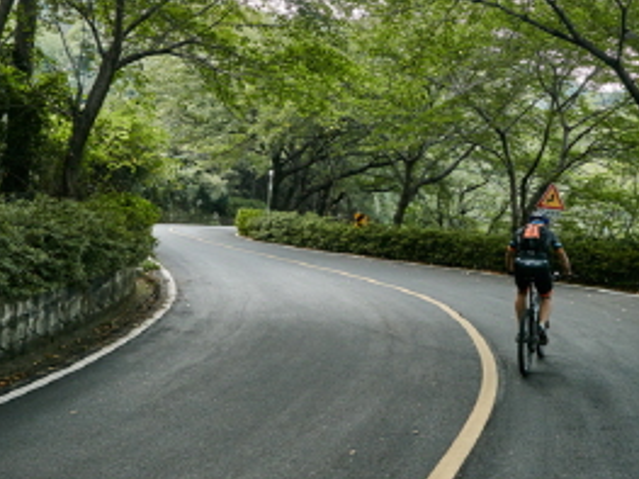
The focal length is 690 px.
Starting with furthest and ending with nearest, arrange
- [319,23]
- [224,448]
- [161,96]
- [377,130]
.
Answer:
[161,96], [377,130], [319,23], [224,448]

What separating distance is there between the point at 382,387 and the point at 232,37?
11.4 m

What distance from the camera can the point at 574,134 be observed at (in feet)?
78.6

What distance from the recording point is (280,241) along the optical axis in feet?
99.4

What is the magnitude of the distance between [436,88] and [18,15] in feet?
41.6

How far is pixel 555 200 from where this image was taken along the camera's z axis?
17.0 m

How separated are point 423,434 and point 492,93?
18133mm

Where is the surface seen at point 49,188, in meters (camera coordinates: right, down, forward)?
(-6.33, -1.29, 16.83)

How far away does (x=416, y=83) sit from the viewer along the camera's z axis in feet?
68.0

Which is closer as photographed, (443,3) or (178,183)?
(443,3)

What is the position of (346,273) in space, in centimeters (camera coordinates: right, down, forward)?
(78, 84, 1832)

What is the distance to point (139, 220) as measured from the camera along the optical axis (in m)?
15.6

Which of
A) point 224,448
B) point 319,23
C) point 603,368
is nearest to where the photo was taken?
point 224,448

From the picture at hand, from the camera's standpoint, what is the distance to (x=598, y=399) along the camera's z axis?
5879 millimetres

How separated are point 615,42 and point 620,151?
697cm

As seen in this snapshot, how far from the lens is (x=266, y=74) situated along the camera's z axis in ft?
49.9

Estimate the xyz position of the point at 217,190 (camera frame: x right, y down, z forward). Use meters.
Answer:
(-6.91, -3.57, 48.36)

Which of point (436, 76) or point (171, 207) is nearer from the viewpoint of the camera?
point (436, 76)

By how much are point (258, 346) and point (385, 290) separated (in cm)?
641

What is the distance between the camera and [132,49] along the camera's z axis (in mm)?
18082

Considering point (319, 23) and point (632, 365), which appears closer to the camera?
point (632, 365)

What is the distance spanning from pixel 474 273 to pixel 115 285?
1162 centimetres

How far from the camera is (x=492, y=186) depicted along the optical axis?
38.3 meters
